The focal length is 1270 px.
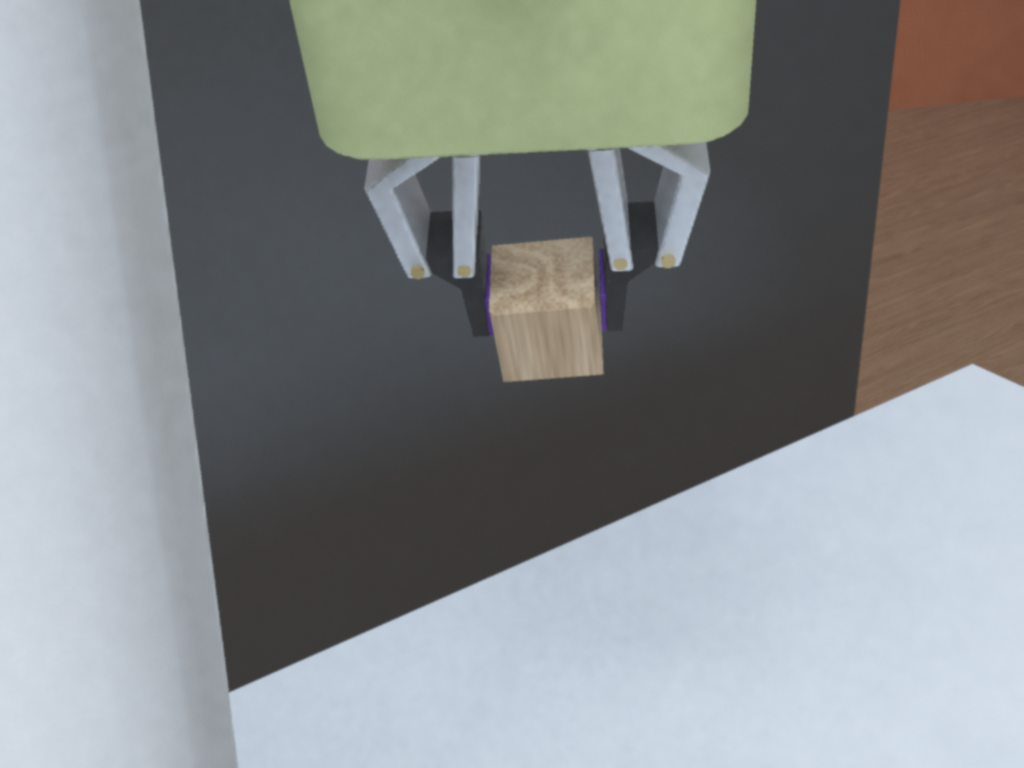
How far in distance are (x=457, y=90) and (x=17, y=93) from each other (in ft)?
0.76

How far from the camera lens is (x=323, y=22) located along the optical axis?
330mm

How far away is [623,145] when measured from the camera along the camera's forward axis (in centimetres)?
35.6

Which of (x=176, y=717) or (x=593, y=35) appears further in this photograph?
(x=593, y=35)

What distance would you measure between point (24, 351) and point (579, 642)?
0.56 meters

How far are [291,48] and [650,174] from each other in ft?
0.87

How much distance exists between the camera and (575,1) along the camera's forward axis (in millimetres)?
323

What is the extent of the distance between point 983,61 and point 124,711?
13.056ft

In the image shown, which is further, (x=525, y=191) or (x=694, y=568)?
(x=525, y=191)

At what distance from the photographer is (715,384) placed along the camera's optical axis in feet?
3.04

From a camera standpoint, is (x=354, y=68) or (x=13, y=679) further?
(x=354, y=68)

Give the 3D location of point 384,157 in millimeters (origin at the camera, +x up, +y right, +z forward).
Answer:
(64, -36, 360)

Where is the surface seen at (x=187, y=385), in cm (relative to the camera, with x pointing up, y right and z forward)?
(0.0, -4.0, 15.6)

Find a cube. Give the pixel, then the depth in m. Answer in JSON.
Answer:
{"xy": [546, 309], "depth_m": 0.413}

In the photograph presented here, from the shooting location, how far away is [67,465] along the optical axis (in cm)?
13.4

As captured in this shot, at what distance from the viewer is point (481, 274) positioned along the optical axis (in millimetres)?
410

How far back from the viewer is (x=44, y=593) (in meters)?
0.14

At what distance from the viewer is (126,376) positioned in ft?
0.45
